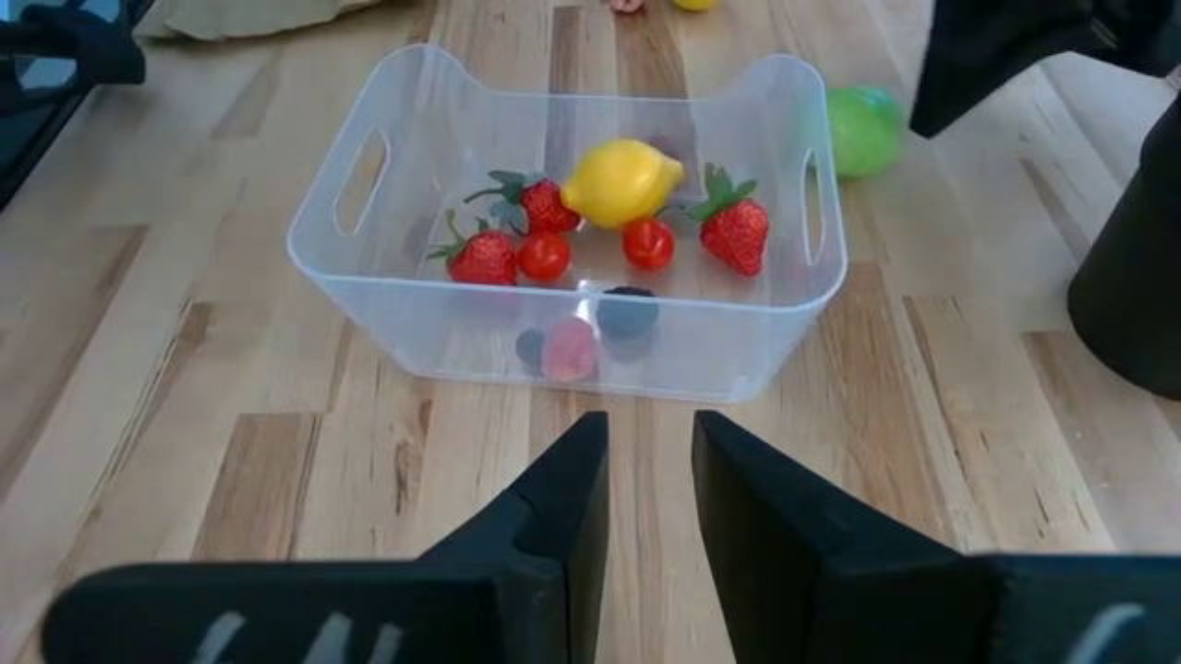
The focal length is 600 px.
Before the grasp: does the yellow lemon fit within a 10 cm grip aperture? Yep
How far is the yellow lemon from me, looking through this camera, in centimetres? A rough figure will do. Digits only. 28
